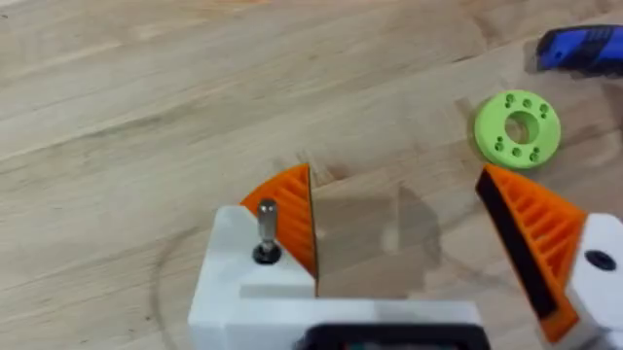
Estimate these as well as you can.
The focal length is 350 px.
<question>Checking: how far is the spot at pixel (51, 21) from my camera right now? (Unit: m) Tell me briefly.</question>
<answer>About 0.274 m.</answer>
